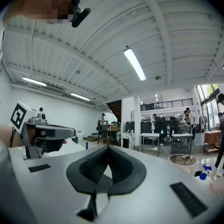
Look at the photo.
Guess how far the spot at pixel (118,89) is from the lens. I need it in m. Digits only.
3.511
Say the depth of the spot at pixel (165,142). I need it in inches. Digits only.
102.5
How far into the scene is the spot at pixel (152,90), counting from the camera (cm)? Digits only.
290.0
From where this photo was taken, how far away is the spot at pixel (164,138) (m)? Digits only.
2.858
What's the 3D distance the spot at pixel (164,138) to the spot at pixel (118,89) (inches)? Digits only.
142.3
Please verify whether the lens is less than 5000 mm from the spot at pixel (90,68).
Yes.
